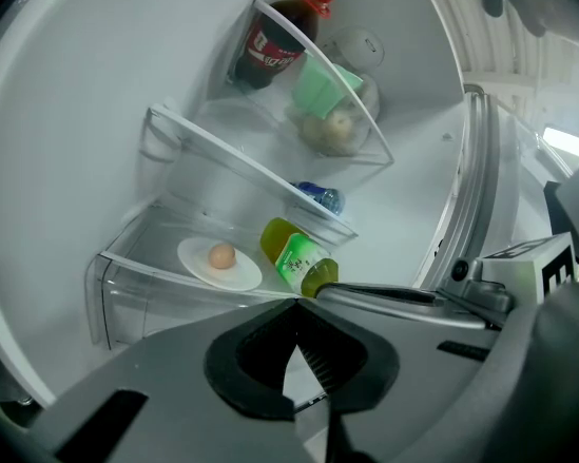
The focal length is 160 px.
the spot at pixel (200, 205)–the spot at pixel (387, 275) distance (cm): 48.2
Euclidean the spot at pixel (268, 204)–the spot at pixel (251, 97) (cm): 32.4
the spot at pixel (328, 272) ↔ the spot at pixel (408, 169) distance (cm): 28.6
camera range to the spot at pixel (251, 97) (cm): 35.4
depth reading for the spot at pixel (408, 169) (cm): 28.5
which farther the spot at pixel (200, 205) or the spot at pixel (328, 272): spot at pixel (200, 205)
camera range gap the spot at pixel (387, 275) over the spot at pixel (293, 306) (cm): 17.1
